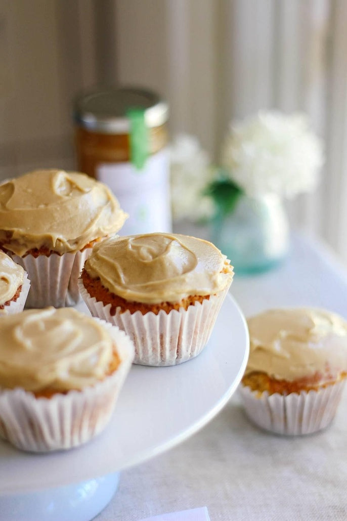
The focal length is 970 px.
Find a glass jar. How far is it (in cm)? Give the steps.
Pixel: (127, 153)
Edge pixels: (105, 89), (156, 230)
Span in the image = sqrt((156 - 105)^2 + (230 - 89)^2) = 150 px
Real span ≈ 10.7 cm
Distance from the camera = focal length * real span / span in the image = 970 * 10.7 / 150 = 69.2 cm
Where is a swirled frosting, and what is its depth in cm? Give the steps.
Pixel: (159, 267)
Edge pixels: (85, 264), (231, 270)
Span in the image = sqrt((231 - 85)^2 + (270 - 264)^2) = 146 px
Real span ≈ 7.3 cm
Distance from the camera = focal length * real span / span in the image = 970 * 7.3 / 146 = 48.5 cm
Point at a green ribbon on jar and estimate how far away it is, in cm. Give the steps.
Pixel: (138, 137)
Edge pixels: (136, 107), (140, 169)
Span in the image = sqrt((140 - 136)^2 + (169 - 107)^2) = 62 px
Real span ≈ 4.3 cm
Distance from the camera = focal length * real span / span in the image = 970 * 4.3 / 62 = 67.3 cm
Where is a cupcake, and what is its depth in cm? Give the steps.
Pixel: (158, 292)
Edge pixels: (85, 265), (216, 314)
Span in the image = sqrt((216 - 85)^2 + (314 - 265)^2) = 140 px
Real span ≈ 7.0 cm
Distance from the camera = focal length * real span / span in the image = 970 * 7.0 / 140 = 48.5 cm
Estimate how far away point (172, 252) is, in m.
0.481
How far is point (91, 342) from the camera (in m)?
0.439
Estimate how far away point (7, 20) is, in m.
0.860
